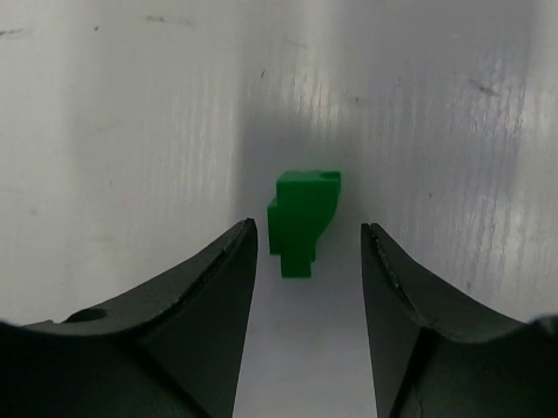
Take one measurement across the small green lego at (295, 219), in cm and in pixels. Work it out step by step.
Actual size ≈ 1.8 cm
Endpoints: (268, 210), (325, 229)
Apparent size = √((325 - 268)² + (229 - 210)²) = 60 px
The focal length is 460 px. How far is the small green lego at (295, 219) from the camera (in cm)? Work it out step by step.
Depth = focal length × actual size / apparent size = 460 × 1.8 / 60 = 13.8 cm
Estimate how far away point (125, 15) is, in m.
0.148
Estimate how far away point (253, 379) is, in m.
0.172
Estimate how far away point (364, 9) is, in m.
0.142
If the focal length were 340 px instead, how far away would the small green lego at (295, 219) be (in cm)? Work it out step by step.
Depth = focal length × actual size / apparent size = 340 × 1.8 / 60 = 10.2 cm
